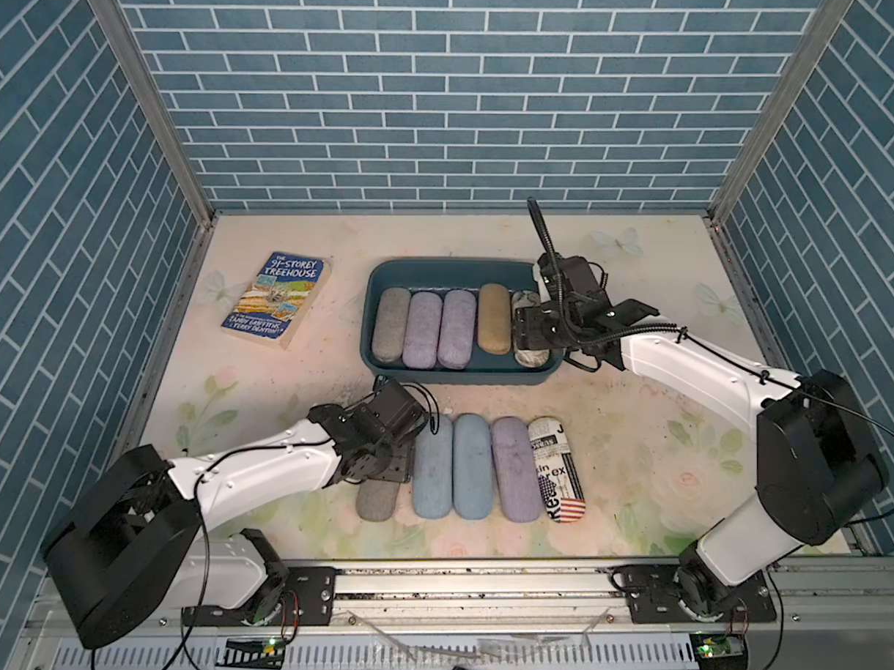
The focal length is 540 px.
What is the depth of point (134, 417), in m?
0.975
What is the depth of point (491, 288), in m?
1.080
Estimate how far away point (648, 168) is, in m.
1.175
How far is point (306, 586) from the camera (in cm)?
75.7
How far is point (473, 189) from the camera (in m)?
1.231
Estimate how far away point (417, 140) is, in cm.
112.1
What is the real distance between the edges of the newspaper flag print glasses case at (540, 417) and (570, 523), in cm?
15.9
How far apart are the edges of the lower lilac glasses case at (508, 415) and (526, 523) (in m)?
0.163
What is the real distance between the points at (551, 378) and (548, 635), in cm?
38.1
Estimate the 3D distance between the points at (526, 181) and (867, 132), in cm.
60.1
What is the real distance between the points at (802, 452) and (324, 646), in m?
0.637
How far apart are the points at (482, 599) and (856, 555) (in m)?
0.576
